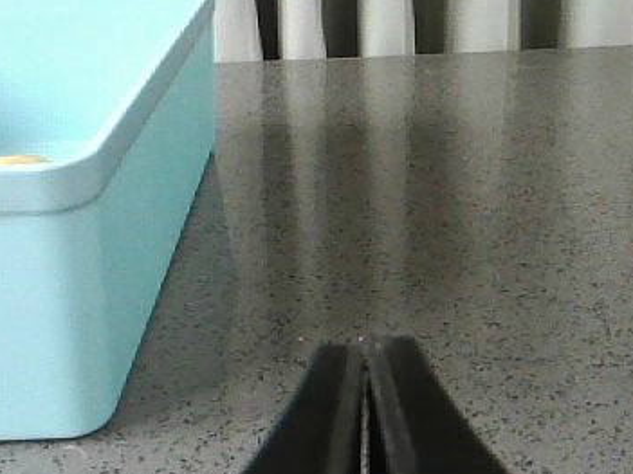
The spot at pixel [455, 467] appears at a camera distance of 8.2 centimeters.
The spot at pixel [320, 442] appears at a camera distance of 8.8 centimeters.
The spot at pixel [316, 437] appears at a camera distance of 8.9 centimeters.
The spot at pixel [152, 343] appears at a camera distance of 38.3 centimeters.
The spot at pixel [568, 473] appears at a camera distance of 29.0 centimeters.
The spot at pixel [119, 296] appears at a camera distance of 33.3 centimeters.
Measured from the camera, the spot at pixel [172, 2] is 54.2 centimeters away.
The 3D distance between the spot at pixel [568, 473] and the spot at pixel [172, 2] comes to 37.6 centimeters.
